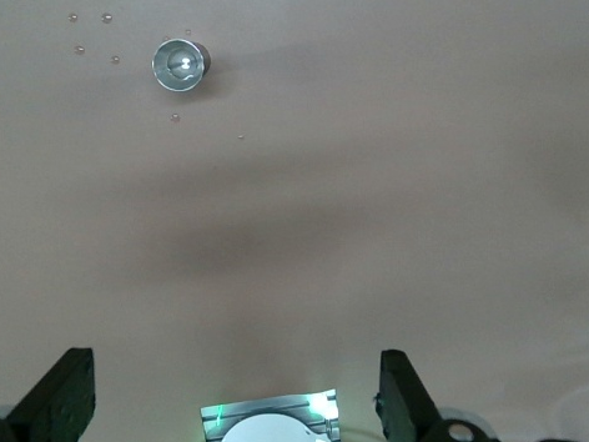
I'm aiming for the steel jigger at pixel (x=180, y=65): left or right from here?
left

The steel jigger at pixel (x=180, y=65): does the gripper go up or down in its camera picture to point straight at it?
up

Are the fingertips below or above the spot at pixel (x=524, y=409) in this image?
above

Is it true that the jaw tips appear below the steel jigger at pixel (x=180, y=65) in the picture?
yes

